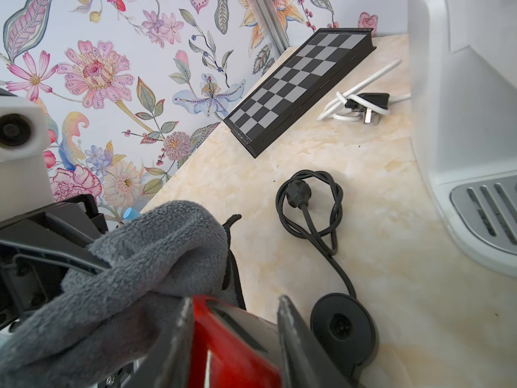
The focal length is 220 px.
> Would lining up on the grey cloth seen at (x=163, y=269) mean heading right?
no
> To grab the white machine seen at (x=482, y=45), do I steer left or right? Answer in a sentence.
The white machine seen at (x=482, y=45) is positioned to the gripper's right.
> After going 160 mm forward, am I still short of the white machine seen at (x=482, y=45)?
no
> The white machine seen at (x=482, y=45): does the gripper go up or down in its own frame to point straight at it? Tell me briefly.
The gripper should go up.
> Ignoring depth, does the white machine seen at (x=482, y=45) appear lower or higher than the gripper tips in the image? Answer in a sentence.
The white machine seen at (x=482, y=45) is higher in the image.
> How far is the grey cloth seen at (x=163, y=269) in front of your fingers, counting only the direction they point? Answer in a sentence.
The along-axis distance from the fingertips to the grey cloth seen at (x=163, y=269) works out to 0.015 m.
